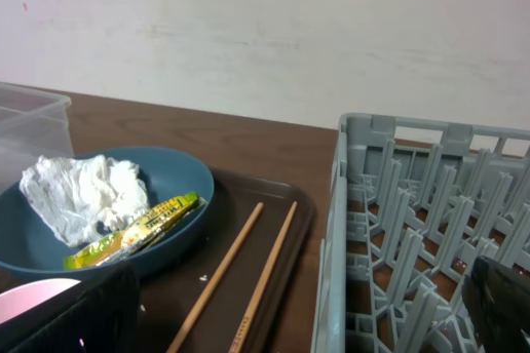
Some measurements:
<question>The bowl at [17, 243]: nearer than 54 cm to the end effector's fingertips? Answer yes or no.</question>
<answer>yes</answer>
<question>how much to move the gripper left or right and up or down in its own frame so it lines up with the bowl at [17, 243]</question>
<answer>25.2 cm left, then 11.5 cm down</answer>
